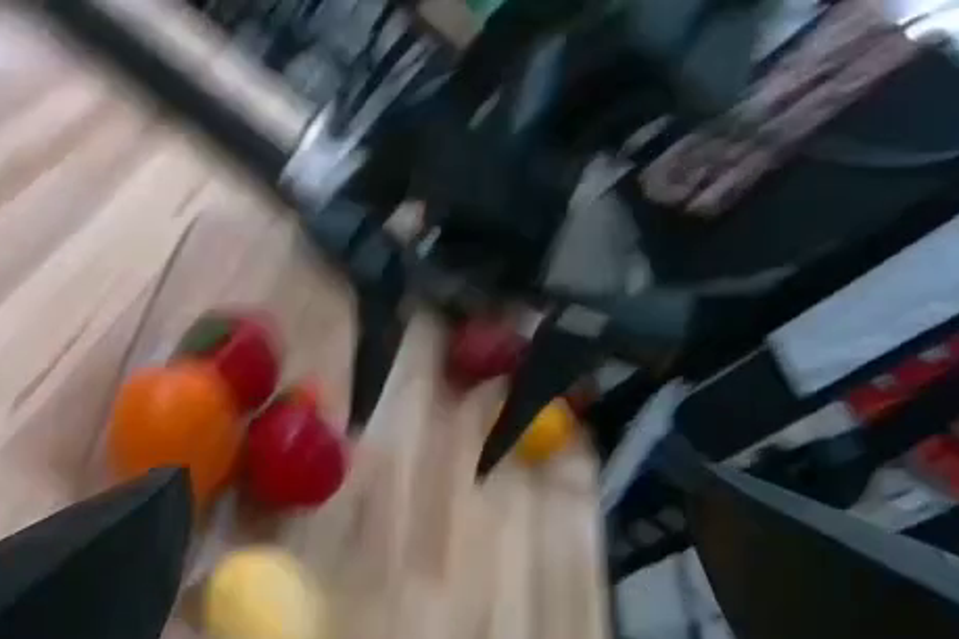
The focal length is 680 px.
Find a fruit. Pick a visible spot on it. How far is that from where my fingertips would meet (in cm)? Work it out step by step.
Where the fingertips would meet: pixel (449, 501), depth: about 11.0 cm
Fruit: pixel (176, 414), depth: about 35.4 cm
Ahead = object depth - fingertip depth = 35.4 - 11.0 = 24.4 cm
Right of the fingertips: about -12.0 cm
Down from the fingertips: about -0.2 cm
Straight-line distance = sqrt(ahead^2 + right^2 + down^2) = sqrt(24.4^2 + (-12.0)^2 + (-0.2)^2) = 27.2 cm
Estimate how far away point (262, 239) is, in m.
0.599
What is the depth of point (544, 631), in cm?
54.1
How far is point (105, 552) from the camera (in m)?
0.079
